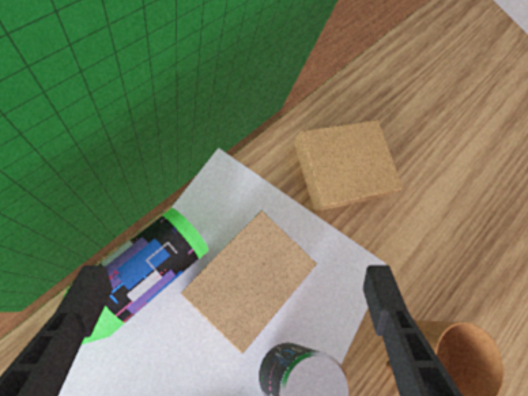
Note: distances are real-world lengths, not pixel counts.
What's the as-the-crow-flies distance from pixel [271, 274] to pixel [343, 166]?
19 cm
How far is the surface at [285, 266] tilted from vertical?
90 deg
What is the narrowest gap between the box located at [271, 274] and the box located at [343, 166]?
7 cm
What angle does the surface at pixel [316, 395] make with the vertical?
90 deg
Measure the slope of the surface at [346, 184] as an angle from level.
0 deg
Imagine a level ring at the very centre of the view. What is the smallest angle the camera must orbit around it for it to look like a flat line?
69 deg
